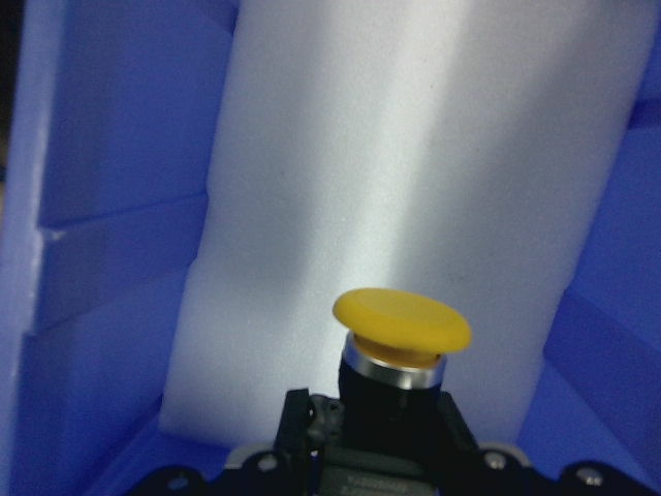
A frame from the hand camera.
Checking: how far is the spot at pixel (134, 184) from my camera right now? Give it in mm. Approximately 164 mm.
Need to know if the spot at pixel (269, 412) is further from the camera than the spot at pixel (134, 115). yes
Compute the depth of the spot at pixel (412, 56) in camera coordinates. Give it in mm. About 208 mm from the camera.
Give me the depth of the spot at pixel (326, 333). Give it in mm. Approximately 233 mm.
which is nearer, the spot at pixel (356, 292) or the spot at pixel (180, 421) The spot at pixel (356, 292) is nearer.
